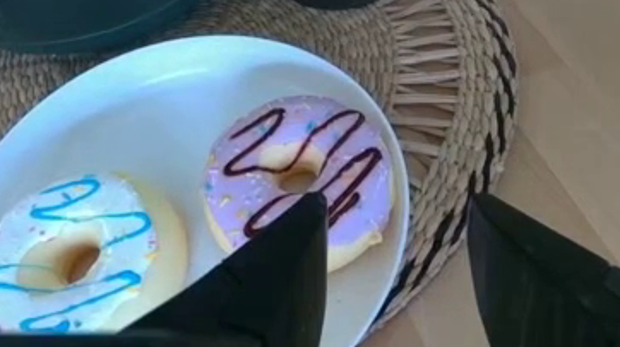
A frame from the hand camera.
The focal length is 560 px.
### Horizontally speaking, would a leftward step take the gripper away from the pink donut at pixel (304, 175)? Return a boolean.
False

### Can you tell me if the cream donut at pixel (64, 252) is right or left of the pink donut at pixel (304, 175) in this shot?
Left

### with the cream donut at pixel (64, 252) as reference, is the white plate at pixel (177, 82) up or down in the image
Up

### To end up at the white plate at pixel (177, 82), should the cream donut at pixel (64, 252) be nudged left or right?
Right

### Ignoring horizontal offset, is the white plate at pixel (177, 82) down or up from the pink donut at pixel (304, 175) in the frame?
Up

